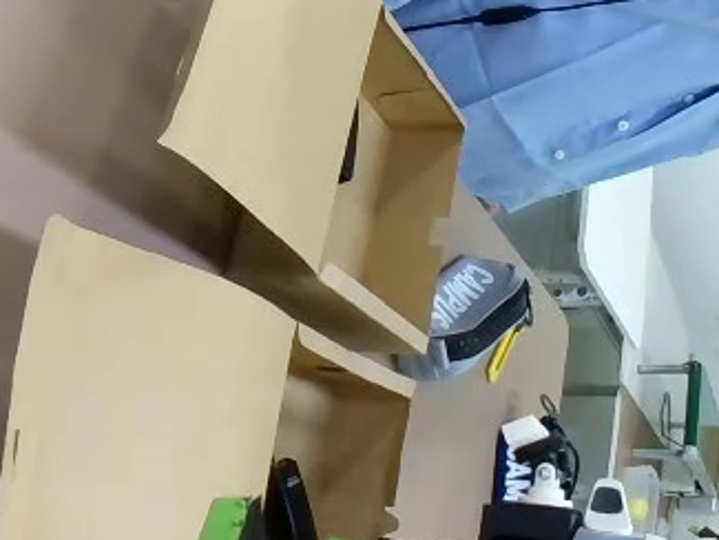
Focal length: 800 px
Compared with the spot at pixel (14, 49), is the spot at pixel (452, 518) closer to the camera? Reply YES or NO. NO
Compared with the spot at pixel (80, 260), is the spot at pixel (507, 344) closer to the camera? Reply YES or NO. NO
Compared with the box at (127, 445), is the spot at pixel (419, 485) closer to the camera? Reply YES or NO. NO
Compared with the spot at pixel (359, 399), is the spot at pixel (82, 366) closer to the camera? Reply YES or NO. YES
Work out how far the spot at pixel (14, 49) is from the box at (127, 445). 24.1 centimetres
Give the 3D distance separating the spot at pixel (419, 485) and the spot at pixel (452, 518). 9.8 centimetres
If you measured straight from the spot at pixel (359, 399) to the spot at pixel (80, 260) with a ruler, what would you get? 36.1 centimetres
